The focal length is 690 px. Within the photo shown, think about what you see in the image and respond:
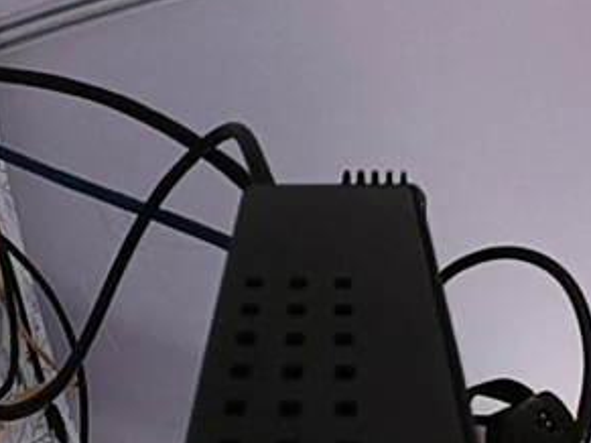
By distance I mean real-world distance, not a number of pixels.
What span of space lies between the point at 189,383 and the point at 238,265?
26.96 inches

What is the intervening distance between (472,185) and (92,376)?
1.595 ft

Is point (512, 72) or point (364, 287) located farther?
point (512, 72)

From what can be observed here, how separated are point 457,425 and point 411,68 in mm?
780

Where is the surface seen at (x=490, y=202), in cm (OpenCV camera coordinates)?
(23.0, -2.2, 79.5)

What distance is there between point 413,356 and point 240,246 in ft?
0.091

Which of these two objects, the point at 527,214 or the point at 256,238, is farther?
the point at 527,214

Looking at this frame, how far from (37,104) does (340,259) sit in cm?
75.9

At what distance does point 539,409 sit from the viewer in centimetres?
28.3

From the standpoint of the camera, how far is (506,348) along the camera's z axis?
2.542 feet

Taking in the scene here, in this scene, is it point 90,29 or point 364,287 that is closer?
point 364,287

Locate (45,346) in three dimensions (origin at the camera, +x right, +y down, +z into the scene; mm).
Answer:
(-252, 126, 661)

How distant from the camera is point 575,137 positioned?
0.817 m

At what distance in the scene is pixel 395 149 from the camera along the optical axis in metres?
0.793

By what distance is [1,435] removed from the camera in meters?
0.479

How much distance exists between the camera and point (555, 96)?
821 millimetres

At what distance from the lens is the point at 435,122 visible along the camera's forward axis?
31.53 inches

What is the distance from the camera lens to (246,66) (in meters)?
0.790

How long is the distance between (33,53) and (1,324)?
36.8cm

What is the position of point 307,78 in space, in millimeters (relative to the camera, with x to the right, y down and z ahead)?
(14, -167, 794)

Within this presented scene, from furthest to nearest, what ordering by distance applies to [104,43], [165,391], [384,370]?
[104,43] > [165,391] > [384,370]

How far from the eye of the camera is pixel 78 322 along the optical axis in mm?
731

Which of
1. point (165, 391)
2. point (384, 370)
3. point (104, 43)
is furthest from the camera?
point (104, 43)
